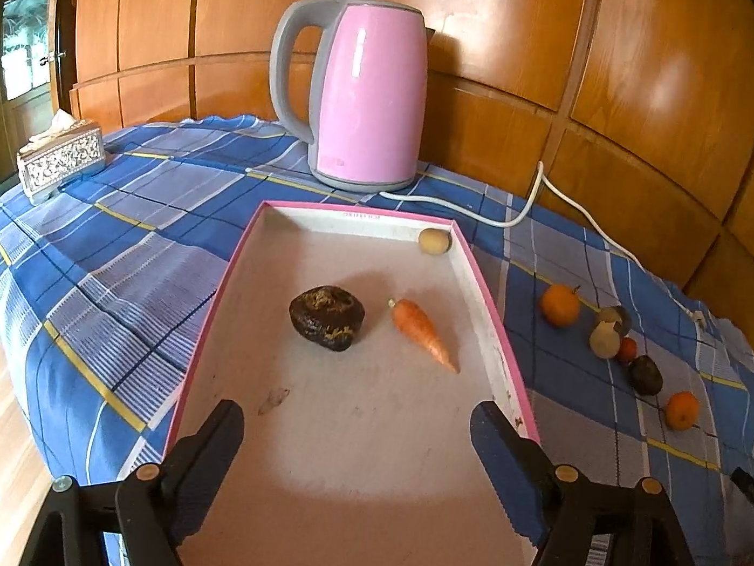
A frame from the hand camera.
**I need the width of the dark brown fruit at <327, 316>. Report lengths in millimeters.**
48 millimeters

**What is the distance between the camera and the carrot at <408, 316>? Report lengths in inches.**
8.9 inches

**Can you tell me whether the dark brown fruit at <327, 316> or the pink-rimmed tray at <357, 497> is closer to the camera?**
The pink-rimmed tray

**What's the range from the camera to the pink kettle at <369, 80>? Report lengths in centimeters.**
29.7 centimeters

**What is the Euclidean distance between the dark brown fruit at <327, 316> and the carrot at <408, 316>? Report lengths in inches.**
2.2 inches

